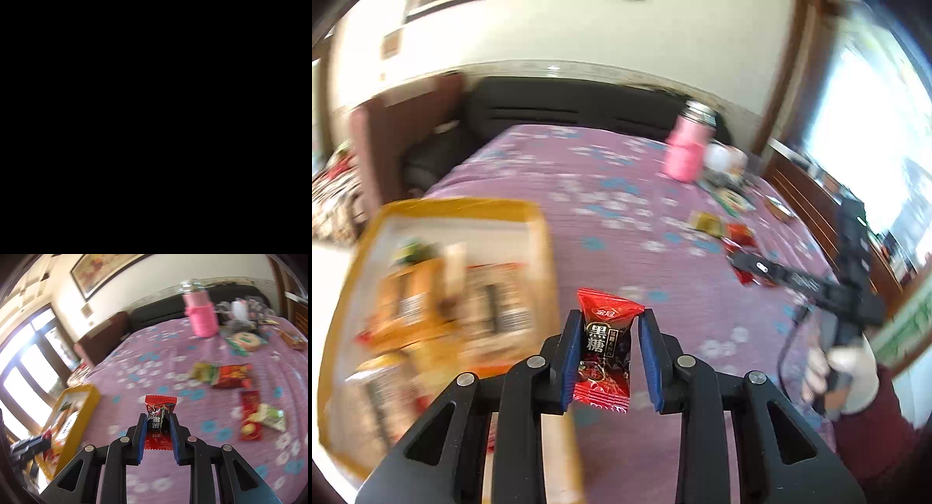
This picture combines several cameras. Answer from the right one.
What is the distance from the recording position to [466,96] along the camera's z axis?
1.12 metres

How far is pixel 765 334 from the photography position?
0.25 m

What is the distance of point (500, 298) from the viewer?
19.2 centimetres

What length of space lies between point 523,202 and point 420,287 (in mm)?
159

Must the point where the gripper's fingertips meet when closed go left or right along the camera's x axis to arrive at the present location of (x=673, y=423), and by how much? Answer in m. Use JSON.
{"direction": "right", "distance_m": 0.055}

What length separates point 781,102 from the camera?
1091 mm

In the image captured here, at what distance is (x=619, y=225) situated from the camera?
1.135 feet

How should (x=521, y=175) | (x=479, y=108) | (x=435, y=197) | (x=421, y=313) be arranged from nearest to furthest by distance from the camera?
(x=421, y=313)
(x=435, y=197)
(x=521, y=175)
(x=479, y=108)

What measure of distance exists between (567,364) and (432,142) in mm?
1494

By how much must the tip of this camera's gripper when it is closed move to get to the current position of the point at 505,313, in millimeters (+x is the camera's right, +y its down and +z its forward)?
(-86, 14, 49)

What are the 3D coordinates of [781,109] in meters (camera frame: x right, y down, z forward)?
(1.195, -1.009, 1.103)

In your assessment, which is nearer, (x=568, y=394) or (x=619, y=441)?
(x=568, y=394)

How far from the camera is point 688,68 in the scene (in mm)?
1238

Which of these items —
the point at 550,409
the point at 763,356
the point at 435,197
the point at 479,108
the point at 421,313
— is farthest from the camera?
the point at 479,108

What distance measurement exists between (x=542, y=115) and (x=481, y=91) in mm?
482

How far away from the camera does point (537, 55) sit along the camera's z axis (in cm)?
114.8

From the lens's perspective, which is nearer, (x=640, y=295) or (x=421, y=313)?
(x=421, y=313)

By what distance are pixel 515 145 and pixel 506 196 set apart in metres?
0.23

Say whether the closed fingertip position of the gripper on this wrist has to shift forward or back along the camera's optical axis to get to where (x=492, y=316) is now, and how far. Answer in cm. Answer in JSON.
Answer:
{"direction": "forward", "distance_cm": 4.3}

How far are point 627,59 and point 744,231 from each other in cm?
154.3

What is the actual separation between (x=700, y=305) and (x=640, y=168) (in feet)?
1.18

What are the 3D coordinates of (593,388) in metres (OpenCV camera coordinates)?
(-0.008, 0.062, 0.098)

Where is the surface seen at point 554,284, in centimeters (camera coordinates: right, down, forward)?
(-6.0, 3.3, 25.2)

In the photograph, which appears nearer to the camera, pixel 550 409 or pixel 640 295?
pixel 550 409

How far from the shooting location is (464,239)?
0.26 m

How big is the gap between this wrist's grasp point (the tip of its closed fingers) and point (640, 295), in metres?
0.14

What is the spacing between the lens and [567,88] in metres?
1.20
